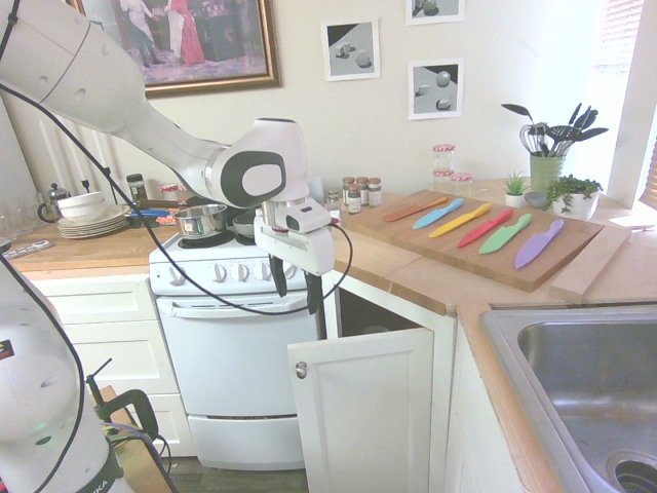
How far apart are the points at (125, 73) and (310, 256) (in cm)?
37.0
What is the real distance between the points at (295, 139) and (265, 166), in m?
0.081
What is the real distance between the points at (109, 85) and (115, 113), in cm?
3.2
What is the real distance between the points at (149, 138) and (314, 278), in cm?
35.2
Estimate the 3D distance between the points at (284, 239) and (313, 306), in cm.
14.0
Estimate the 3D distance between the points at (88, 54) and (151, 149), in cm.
19.4
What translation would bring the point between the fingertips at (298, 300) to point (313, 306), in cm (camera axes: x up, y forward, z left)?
-0.7, -3.6, -3.2
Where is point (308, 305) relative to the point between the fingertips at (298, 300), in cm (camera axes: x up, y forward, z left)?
-0.4, -4.6, -2.3
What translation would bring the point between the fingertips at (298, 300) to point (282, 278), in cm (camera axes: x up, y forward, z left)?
4.2, 1.1, 3.2
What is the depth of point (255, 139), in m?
0.617
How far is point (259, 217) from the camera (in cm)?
77.3
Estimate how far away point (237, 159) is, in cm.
58.5
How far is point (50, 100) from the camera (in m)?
0.426
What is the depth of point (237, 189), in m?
0.590
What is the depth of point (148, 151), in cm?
60.4
